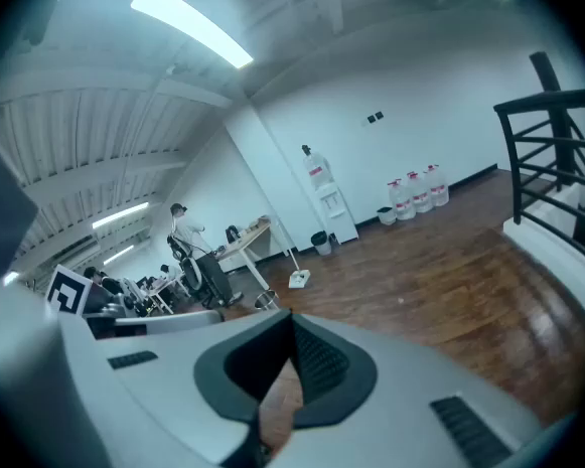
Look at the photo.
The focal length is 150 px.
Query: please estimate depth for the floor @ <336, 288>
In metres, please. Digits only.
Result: 1.43
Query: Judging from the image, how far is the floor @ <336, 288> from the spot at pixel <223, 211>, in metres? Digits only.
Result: 2.65
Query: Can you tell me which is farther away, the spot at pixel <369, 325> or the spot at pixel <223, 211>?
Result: spot at pixel <223, 211>
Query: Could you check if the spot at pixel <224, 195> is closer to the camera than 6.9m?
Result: yes
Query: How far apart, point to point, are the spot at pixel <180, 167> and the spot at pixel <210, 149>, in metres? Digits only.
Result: 0.99
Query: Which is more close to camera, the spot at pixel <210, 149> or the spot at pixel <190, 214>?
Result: spot at pixel <210, 149>
